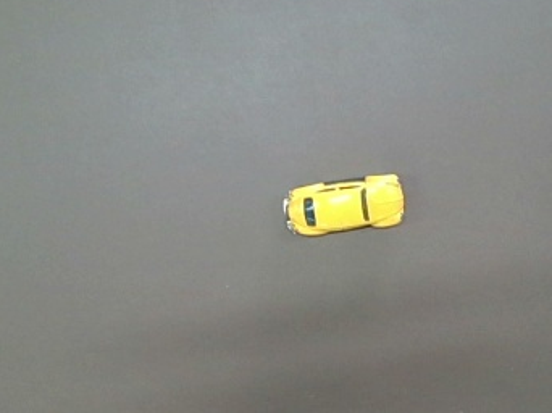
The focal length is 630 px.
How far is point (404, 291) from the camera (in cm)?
60.1
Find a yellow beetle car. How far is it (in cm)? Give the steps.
Location: (359, 202)
Edges: (285, 212), (402, 198)
Span in pixels = sqrt((402 - 285)**2 + (212 - 198)**2) = 118 px
True span ~ 10.6 cm
Depth = focal length * true span / span in pixels = 630 * 10.6 / 118 = 56.6 cm
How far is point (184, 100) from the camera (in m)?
0.57
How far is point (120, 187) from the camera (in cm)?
58.2
